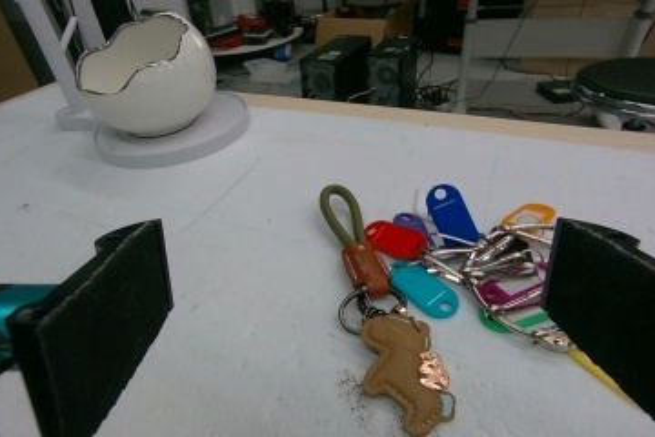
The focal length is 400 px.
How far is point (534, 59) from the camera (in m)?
2.09
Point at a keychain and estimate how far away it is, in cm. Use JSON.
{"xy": [408, 377], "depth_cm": 18.2}
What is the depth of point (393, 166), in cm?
34.2
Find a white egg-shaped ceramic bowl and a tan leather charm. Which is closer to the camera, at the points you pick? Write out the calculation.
White egg-shaped ceramic bowl: at (144, 77), depth ~ 34.4 cm
Tan leather charm: at (393, 334), depth ~ 19.7 cm
Compare the depths: 19.7 < 34.4
Closer to the camera: tan leather charm
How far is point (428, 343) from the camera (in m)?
0.20
